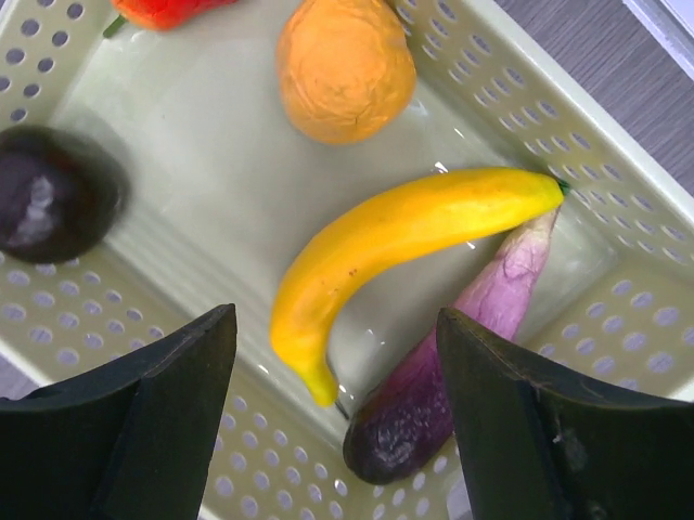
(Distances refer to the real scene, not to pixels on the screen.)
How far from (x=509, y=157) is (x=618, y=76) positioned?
57 mm

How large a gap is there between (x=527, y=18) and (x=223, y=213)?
0.567 ft

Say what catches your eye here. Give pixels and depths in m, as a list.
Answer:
- orange fruit (345, 67): 0.148 m
- banana (401, 233): 0.180 m
- pale basket (651, 217): 0.140 m
- dark round fruit (49, 195): 0.182 m
- purple eggplant (408, 410): 0.198 m

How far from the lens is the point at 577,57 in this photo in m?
0.189

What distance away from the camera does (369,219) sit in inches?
7.31

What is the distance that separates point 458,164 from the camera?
8.13 inches

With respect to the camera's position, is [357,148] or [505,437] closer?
[505,437]

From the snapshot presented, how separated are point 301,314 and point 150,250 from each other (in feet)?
0.341

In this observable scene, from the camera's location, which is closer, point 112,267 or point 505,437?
point 505,437

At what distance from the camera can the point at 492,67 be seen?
13.9 cm

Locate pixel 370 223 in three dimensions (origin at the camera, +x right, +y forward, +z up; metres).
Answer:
(0.013, 0.185, 0.018)

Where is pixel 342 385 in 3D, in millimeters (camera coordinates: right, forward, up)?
(1, 243, -69)

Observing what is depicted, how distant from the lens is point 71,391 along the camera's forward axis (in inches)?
2.98

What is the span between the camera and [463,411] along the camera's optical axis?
0.118 metres

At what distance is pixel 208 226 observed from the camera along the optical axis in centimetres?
23.2

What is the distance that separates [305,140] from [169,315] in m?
0.124

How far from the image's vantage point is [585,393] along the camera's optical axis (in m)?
0.074

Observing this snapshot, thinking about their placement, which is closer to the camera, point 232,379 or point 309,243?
point 309,243
